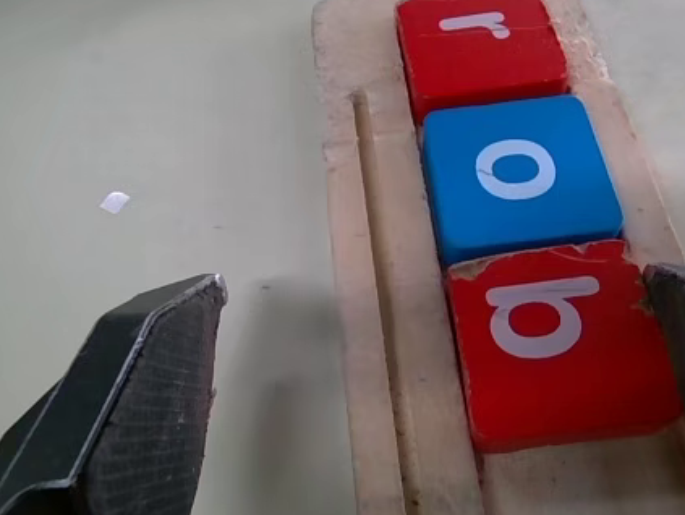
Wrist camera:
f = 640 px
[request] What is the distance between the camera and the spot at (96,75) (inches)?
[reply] The depth is 6.0 in.
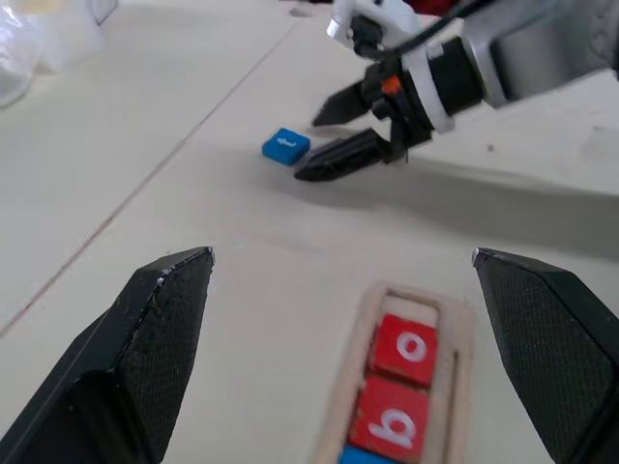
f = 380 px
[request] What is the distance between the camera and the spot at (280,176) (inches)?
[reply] The depth is 11.7 in.
